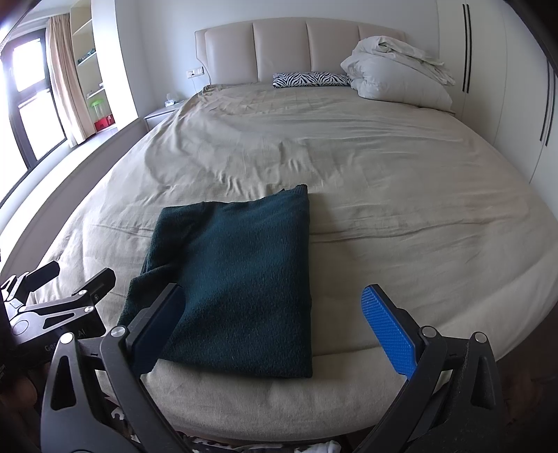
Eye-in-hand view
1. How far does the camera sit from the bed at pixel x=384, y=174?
around 463 mm
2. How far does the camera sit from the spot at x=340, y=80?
around 1299 mm
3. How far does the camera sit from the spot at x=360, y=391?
around 173 mm
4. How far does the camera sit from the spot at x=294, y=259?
around 260 mm
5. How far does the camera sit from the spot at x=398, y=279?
around 273 mm
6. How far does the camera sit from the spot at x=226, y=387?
around 190 mm
